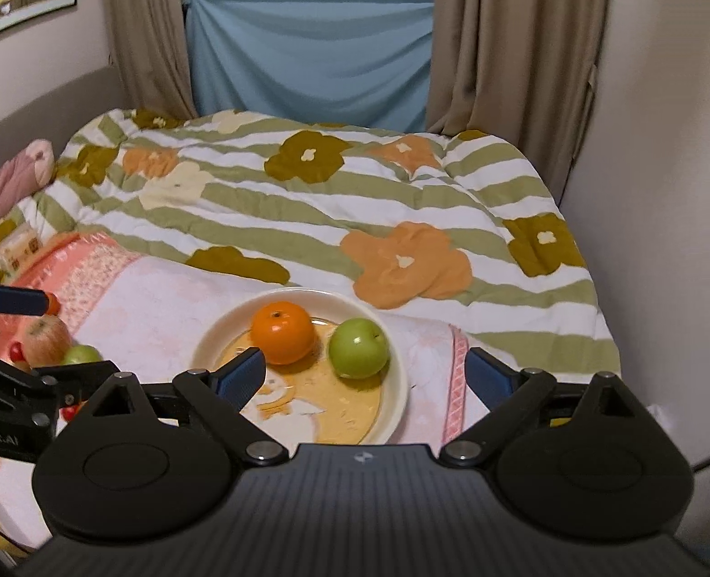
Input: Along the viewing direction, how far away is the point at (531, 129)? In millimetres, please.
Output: 1072 mm
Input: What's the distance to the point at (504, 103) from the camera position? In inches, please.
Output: 38 in
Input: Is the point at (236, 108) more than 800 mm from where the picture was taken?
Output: yes
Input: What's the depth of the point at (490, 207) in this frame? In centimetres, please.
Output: 89 cm
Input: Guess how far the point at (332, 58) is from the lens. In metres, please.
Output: 1.19 m
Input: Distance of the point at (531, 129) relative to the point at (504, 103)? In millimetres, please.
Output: 201 mm
